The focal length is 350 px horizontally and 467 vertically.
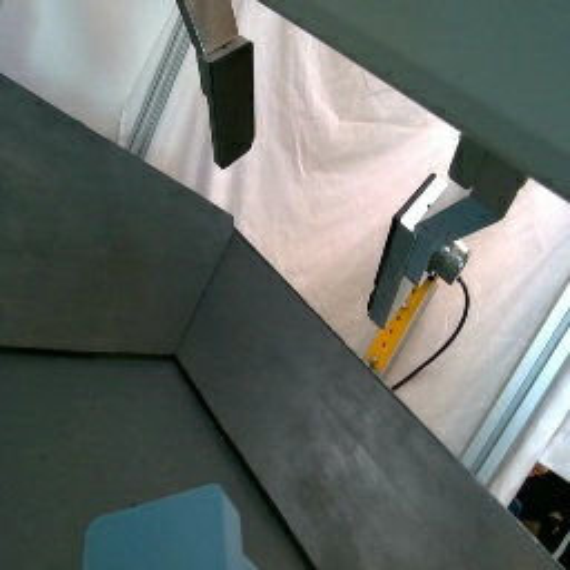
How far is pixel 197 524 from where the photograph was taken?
0.500 ft

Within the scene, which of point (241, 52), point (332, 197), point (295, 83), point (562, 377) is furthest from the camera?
point (295, 83)

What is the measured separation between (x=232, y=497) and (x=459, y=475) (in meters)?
0.28

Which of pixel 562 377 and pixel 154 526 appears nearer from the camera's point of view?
pixel 154 526

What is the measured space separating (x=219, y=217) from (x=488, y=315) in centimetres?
45.2

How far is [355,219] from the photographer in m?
0.66

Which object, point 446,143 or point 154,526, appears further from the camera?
point 446,143

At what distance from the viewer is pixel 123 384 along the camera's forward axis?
40.8 cm

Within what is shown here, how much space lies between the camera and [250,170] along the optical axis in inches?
31.65

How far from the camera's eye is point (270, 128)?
79.6cm

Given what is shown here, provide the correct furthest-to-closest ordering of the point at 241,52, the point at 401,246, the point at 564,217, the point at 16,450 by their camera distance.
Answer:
the point at 564,217
the point at 16,450
the point at 241,52
the point at 401,246

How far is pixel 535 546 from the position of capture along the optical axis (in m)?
0.39

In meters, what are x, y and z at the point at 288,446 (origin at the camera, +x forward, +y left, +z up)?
(0.440, -0.013, -0.151)

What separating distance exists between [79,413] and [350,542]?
0.999ft

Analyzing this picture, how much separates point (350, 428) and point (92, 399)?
1.009ft

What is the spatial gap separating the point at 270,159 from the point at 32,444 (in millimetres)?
620

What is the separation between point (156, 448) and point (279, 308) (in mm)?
252

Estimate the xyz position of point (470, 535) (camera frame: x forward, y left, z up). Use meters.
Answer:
(0.393, -0.219, -0.212)

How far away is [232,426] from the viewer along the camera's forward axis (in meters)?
0.45

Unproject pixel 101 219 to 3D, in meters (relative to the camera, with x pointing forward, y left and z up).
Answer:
(0.425, 0.217, 0.063)

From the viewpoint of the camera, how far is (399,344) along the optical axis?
1.824ft

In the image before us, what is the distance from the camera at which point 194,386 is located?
486mm

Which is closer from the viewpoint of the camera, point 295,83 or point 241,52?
point 241,52
